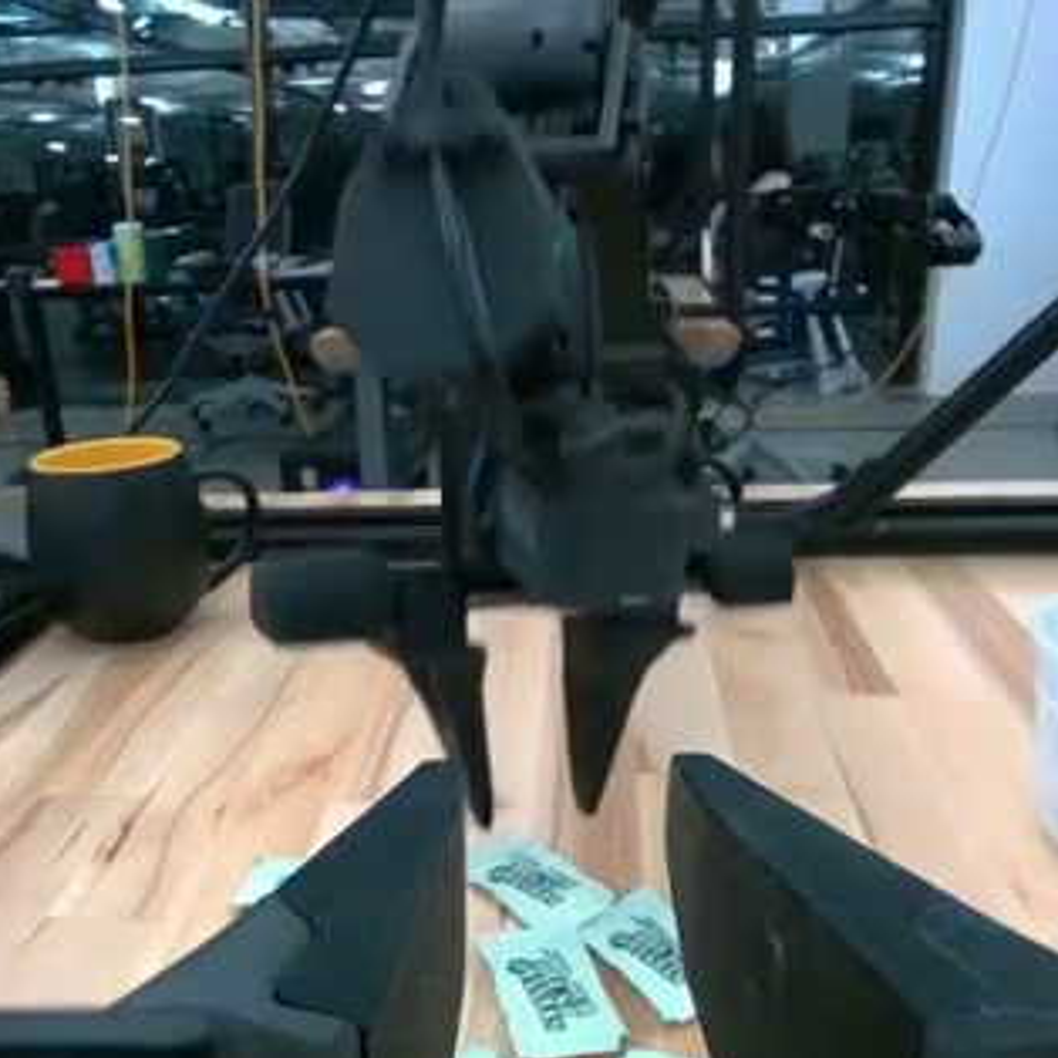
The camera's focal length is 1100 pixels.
Looking at this photo, which side of the light green packet seen at (628, 931) holds the yellow-and-black mug, right or left? Left.
Would the claim that the yellow-and-black mug is smaller than the green-and-white packet seen at (561, 1015) be incorrect for the real objects? Yes.
After rotating the image 360 degrees, does the green-and-white packet seen at (561, 1015) appear to the left of the yellow-and-black mug? No.
When sorting by increasing size, is it an error if the green-and-white packet seen at (561, 1015) comes earlier than the yellow-and-black mug? No.
